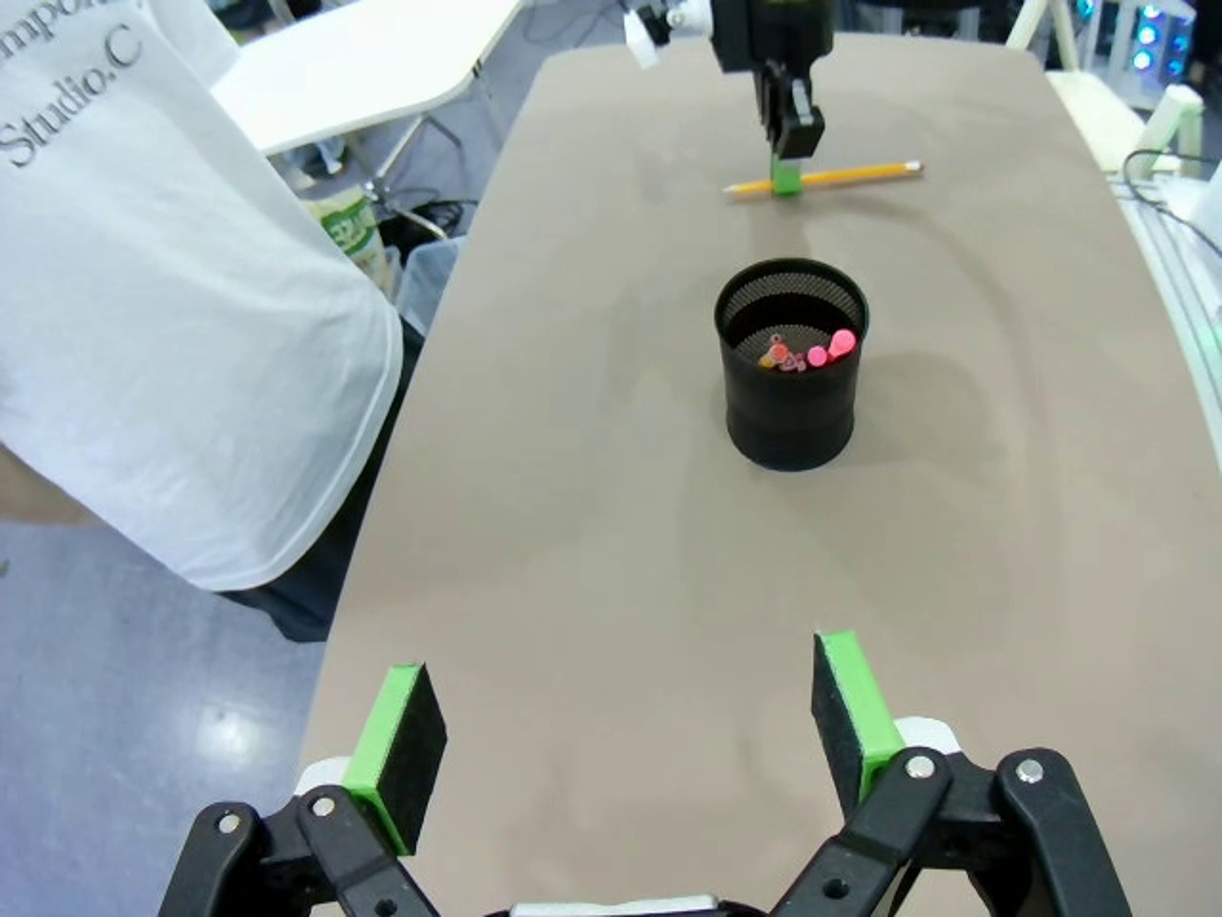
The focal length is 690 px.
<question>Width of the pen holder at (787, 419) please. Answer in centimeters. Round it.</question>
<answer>7 centimeters, roughly.</answer>
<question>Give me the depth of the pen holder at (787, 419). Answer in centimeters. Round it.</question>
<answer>The pen holder at (787, 419) sits about 37 centimeters away.</answer>
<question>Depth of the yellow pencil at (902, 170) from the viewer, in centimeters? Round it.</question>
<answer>Roughly 53 centimeters.</answer>
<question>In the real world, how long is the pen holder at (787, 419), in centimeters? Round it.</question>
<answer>Roughly 13 centimeters.</answer>
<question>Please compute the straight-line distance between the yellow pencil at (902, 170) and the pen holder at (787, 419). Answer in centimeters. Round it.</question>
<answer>Approximately 32 centimeters.</answer>
